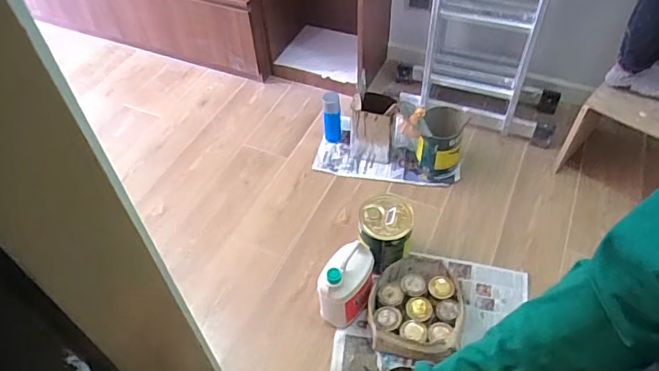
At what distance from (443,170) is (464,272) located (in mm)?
459

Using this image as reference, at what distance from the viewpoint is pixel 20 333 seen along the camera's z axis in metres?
0.244

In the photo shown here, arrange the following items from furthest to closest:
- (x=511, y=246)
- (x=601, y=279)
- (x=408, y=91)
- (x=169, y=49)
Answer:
(x=169, y=49) → (x=408, y=91) → (x=511, y=246) → (x=601, y=279)

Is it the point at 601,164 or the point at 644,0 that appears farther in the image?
the point at 601,164

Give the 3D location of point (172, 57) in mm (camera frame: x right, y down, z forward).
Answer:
(-786, -642, 2485)

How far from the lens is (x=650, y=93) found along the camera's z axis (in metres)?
1.627

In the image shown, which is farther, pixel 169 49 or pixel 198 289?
pixel 169 49

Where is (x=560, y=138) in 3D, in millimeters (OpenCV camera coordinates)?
(900, -183, 1934)

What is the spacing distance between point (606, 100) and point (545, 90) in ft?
1.325

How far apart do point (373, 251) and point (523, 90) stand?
3.227 feet

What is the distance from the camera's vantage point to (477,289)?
1565 millimetres

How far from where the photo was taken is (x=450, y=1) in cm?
179.5

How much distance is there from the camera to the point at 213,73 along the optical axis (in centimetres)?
241.5

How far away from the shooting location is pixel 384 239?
1.487m

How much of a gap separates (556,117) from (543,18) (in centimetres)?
39.3

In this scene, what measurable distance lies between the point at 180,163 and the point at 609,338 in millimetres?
1788

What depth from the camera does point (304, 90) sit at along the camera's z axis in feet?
7.396

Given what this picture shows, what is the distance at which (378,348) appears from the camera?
1.424 m

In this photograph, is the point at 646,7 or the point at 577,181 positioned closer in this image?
the point at 646,7

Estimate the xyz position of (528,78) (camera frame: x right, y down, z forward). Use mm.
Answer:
(789, -422, 1964)

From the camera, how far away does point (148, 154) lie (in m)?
2.097

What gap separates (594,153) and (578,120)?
16.2cm

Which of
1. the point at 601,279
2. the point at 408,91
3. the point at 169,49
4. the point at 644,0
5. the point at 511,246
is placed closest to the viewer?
the point at 601,279
